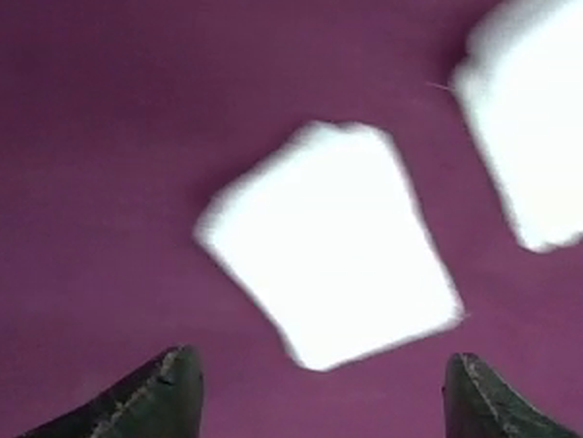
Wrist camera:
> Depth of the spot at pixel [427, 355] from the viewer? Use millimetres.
approx. 246 millimetres
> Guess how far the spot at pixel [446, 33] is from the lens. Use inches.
approx. 8.2 inches
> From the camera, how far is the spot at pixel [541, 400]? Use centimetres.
approx. 26.0 centimetres
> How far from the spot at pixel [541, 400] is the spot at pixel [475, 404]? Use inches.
approx. 6.6 inches
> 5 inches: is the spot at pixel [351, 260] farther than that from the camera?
yes
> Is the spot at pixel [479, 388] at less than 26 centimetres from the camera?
yes
